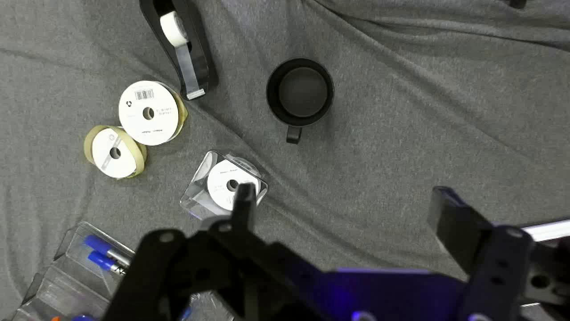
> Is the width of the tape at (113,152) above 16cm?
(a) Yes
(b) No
b
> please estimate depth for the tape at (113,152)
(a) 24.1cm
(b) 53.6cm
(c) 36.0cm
b
